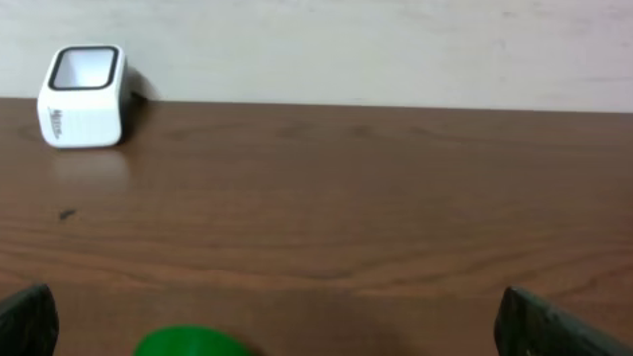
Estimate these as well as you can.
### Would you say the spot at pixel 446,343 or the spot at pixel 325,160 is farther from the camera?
the spot at pixel 325,160

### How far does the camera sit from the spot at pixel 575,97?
25.0 in

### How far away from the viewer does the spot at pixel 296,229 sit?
15.2 in

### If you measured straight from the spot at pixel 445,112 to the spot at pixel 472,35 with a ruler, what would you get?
4.1 in

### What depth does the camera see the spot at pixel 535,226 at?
16.3 in

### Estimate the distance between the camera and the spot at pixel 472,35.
22.8 in

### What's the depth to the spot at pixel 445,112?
24.5 in

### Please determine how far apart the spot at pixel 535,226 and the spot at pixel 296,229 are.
8.5 in

